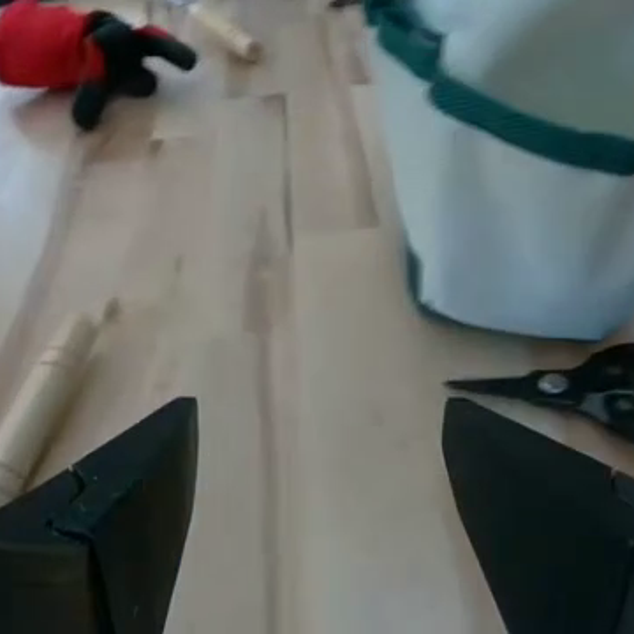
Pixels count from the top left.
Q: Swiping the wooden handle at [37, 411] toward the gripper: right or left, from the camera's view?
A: Right
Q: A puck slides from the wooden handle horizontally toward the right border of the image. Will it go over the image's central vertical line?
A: Yes
